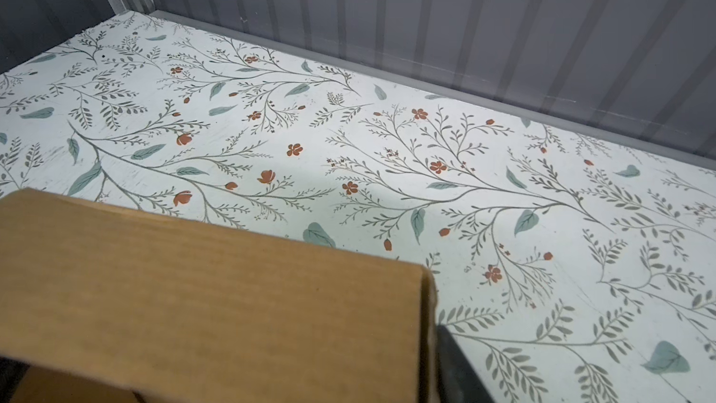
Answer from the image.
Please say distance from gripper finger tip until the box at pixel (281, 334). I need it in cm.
3.0 cm

